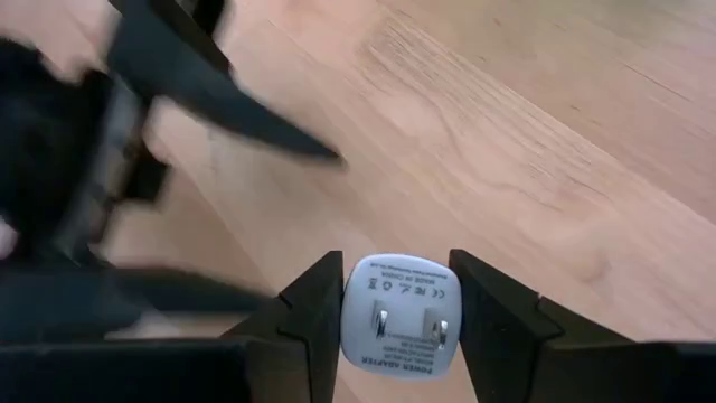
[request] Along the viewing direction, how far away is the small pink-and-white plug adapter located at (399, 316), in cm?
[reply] 8.9
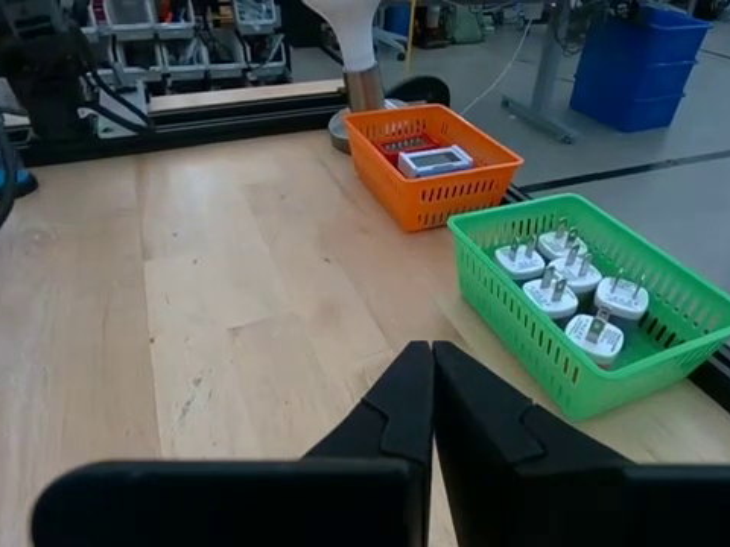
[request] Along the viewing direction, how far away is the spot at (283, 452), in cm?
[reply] 25.6
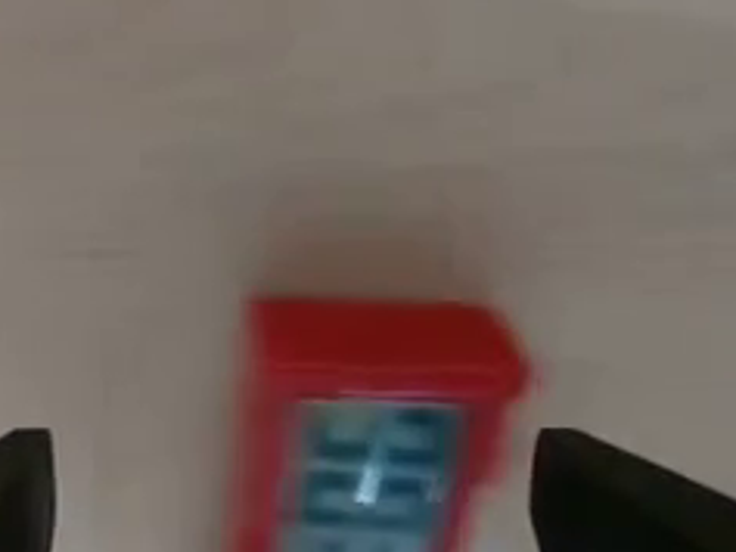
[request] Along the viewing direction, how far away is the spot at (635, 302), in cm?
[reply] 14.1
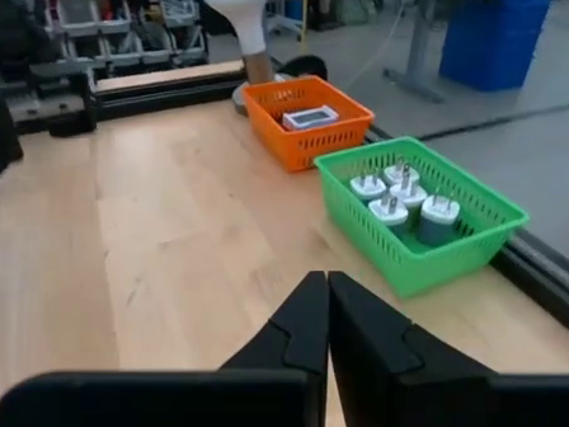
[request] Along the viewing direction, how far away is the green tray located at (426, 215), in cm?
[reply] 35.4
